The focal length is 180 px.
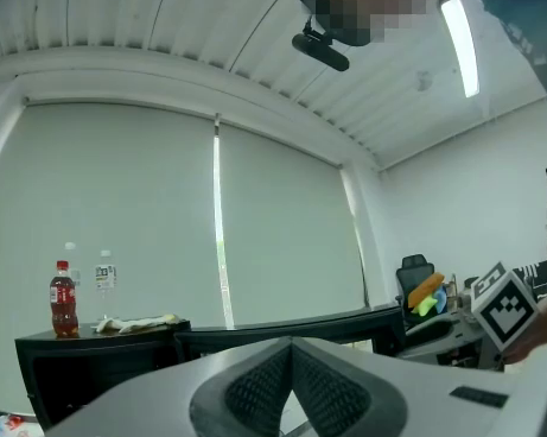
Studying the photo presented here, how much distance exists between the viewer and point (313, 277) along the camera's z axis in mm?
1509

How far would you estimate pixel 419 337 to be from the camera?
0.646 feet

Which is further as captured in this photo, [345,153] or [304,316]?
[345,153]

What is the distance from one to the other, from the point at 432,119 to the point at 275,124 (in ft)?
7.499

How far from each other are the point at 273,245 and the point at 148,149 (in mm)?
1167

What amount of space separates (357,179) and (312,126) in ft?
3.042

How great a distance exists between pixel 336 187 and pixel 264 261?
150.6 cm

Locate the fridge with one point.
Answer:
(87,365)

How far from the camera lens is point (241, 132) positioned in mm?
1672

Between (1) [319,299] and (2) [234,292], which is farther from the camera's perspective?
(1) [319,299]

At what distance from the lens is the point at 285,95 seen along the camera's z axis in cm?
178.7

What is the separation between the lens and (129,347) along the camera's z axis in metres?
0.237

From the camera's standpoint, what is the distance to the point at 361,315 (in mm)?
202

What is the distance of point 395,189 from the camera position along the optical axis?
2.673 metres

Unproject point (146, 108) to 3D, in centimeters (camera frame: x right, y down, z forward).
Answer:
(-102.0, -92.1, 122.4)

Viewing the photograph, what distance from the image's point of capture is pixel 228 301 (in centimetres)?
105.0

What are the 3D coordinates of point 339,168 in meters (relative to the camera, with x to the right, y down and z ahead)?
(0.950, -0.755, 2.511)

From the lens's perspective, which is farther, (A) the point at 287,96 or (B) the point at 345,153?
(B) the point at 345,153
